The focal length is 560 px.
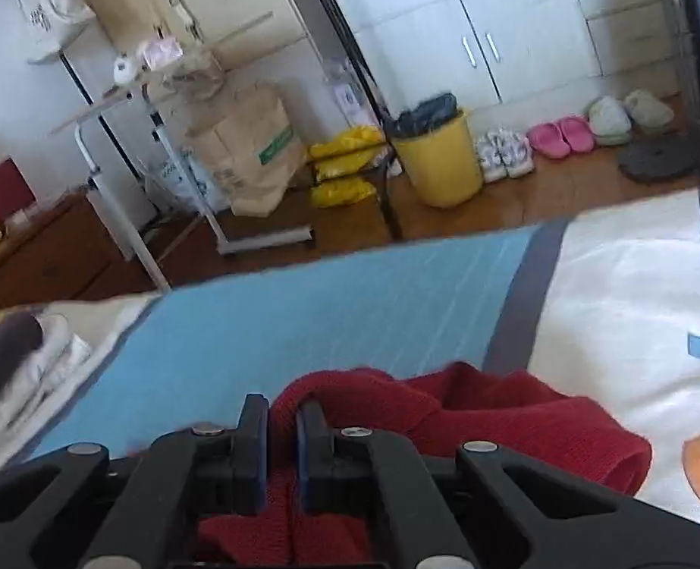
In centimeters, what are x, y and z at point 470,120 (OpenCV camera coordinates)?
(39.4, -51.9, 173.5)

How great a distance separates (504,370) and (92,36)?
216.3 centimetres

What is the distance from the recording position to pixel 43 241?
132.4cm

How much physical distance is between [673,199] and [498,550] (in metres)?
0.45

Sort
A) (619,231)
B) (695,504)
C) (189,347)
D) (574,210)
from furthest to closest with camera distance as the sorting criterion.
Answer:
(574,210), (189,347), (619,231), (695,504)

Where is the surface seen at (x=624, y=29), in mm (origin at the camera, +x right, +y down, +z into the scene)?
(866, -767, 1466)

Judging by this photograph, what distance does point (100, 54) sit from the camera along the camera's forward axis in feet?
6.37

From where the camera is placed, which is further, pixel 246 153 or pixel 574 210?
pixel 246 153

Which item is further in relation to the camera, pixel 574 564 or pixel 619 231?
pixel 619 231

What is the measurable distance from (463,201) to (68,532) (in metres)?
1.56

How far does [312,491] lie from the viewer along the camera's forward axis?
92 millimetres

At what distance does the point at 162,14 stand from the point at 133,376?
171.6cm

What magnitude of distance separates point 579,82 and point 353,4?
0.74m

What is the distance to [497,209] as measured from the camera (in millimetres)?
1471

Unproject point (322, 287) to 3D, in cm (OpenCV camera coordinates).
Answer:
(-2.8, 0.3, 57.5)

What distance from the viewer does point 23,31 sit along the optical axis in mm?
1609

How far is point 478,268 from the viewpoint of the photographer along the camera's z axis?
478 mm

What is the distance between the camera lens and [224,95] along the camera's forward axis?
183.2 cm

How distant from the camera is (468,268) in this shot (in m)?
0.49

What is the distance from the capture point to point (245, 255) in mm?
1794

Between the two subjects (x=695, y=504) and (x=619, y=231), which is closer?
(x=695, y=504)

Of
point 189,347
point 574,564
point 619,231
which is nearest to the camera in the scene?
point 574,564

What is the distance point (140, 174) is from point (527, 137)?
54.31 inches
